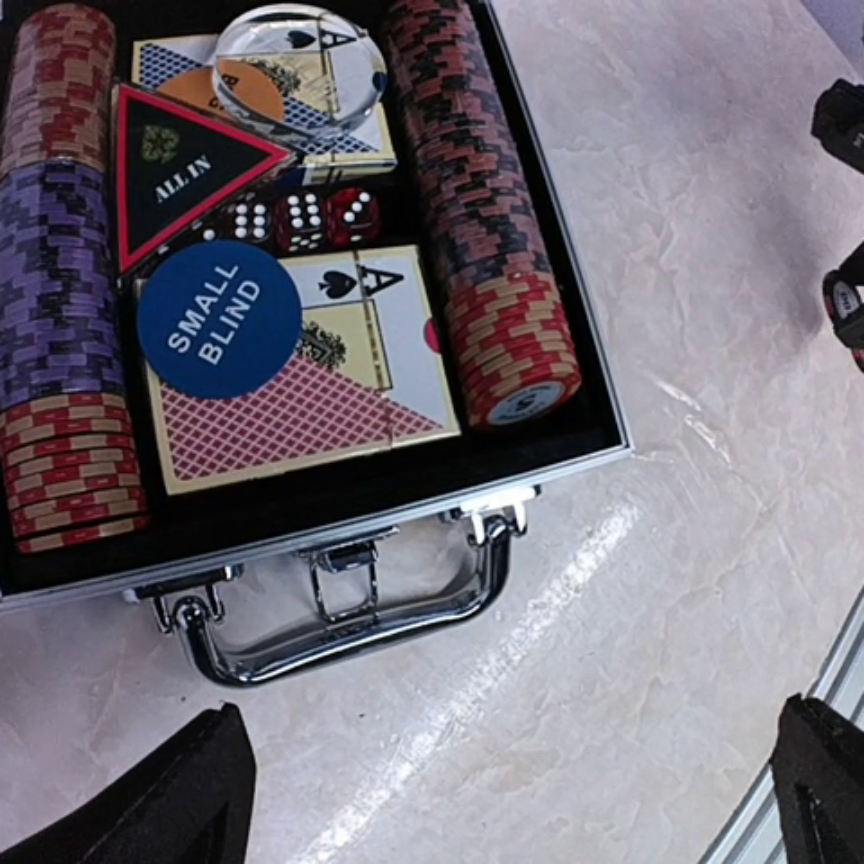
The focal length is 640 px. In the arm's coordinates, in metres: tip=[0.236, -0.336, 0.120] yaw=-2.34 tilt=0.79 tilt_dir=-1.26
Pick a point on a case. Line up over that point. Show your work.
Case: at (330, 513)
Going straight down, the gripper lands at: (360, 662)
Error right in the image ≈ -0.015 m
Error up in the image ≈ 0.046 m
Image right, in the arm's axes = (cos(yaw), sin(yaw)) = (cos(-2.34), sin(-2.34)) = (-0.696, -0.718)
Image up, in the arm's axes = (-sin(yaw), cos(yaw)) = (0.718, -0.696)
Move = error right × image right + error up × image up = -0.015 × (-0.696, -0.718) + 0.046 × (0.718, -0.696) = (0.043, -0.021) m
Goal = tip + move = (0.236, -0.336) + (0.043, -0.021) = (0.279, -0.357) m
Distance to move = √(0.043² + (-0.021)²) = 0.048 m
Lined up to begin with (within 0.02 m)? 0.048 ≥ 0.02, so no
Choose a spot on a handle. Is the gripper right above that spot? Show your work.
Handle: at (342, 638)
Going straight down, the gripper lands at: (360, 662)
Error right in the image ≈ -0.008 m
Error up in the image ≈ 0.009 m
Image right, in the arm's axes = (cos(yaw), sin(yaw)) = (cos(-2.34), sin(-2.34)) = (-0.696, -0.718)
Image up, in the arm's axes = (-sin(yaw), cos(yaw)) = (0.718, -0.696)
Move = error right × image right + error up × image up = -0.008 × (-0.696, -0.718) + 0.009 × (0.718, -0.696) = (0.012, -0.001) m
Goal = tip + move = (0.236, -0.336) + (0.012, -0.001) = (0.248, -0.337) m
Distance to move = √(0.012² + (-0.001)²) = 0.012 m
Lined up (within 0.02 m)? 0.012 < 0.02, so yes
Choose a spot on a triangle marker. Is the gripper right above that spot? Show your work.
Triangle marker: at (186, 161)
Going straight down, the gripper lands at: (360, 662)
Error right in the image ≈ -0.068 m
Error up in the image ≈ 0.144 m
Image right, in the arm's axes = (cos(yaw), sin(yaw)) = (cos(-2.34), sin(-2.34)) = (-0.696, -0.718)
Image up, in the arm's axes = (-sin(yaw), cos(yaw)) = (0.718, -0.696)
Move = error right × image right + error up × image up = -0.068 × (-0.696, -0.718) + 0.144 × (0.718, -0.696) = (0.151, -0.051) m
Goal = tip + move = (0.236, -0.336) + (0.151, -0.051) = (0.387, -0.387) m
Distance to move = √(0.151² + (-0.051)²) = 0.159 m
Lined up (within 0.02 m)? 0.159 ≥ 0.02, so no
